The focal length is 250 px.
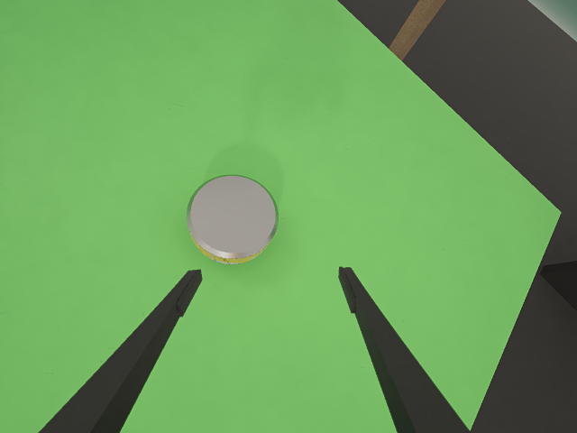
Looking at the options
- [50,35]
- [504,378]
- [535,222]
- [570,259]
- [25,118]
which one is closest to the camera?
[25,118]

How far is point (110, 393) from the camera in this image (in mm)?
78

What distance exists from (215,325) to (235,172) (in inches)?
6.31

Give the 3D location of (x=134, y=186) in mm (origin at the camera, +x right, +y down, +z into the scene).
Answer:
(-155, -30, 250)

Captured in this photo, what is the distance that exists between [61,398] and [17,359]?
4.4 centimetres

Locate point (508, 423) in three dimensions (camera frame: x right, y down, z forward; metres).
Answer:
(0.901, 0.846, 1.013)

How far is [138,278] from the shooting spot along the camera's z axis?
22.2 centimetres

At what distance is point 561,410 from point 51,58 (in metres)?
1.972

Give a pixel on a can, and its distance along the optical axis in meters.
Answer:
(232, 218), 0.227 meters

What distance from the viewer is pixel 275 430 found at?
8.17 inches

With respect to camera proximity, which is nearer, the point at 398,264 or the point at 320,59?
the point at 398,264

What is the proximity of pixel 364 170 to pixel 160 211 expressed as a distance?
253 mm

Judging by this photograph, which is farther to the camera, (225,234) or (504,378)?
(504,378)

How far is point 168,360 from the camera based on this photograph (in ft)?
0.676

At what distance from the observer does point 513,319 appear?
31.0cm

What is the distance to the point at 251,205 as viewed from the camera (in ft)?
0.776

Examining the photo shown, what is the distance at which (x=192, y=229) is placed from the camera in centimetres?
21.6

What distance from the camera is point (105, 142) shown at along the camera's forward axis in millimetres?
258
